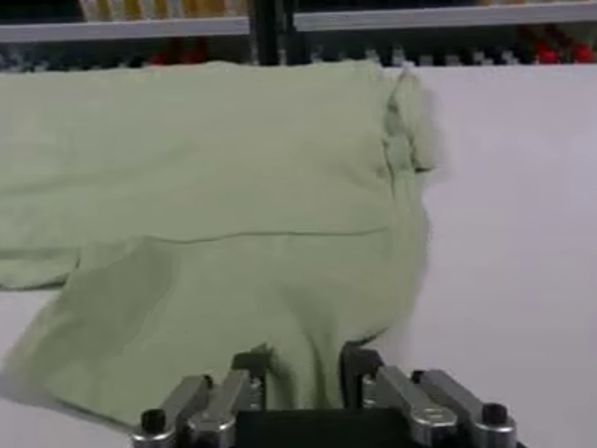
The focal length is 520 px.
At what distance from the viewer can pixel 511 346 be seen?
8.85 inches

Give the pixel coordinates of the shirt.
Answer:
[180, 195]

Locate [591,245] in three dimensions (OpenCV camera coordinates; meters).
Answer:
(0.159, 0.012, 0.281)

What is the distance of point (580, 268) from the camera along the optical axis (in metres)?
0.27

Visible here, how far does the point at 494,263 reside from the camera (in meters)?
0.27

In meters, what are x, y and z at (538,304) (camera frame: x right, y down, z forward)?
(0.114, 0.039, 0.246)

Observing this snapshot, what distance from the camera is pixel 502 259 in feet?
0.90

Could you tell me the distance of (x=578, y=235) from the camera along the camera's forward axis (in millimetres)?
289

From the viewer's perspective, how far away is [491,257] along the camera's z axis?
27.4cm

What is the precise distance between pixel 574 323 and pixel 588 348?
0.049ft

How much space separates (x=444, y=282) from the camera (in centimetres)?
26.1

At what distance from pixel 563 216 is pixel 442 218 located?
0.07m

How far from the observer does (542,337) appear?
22.9cm
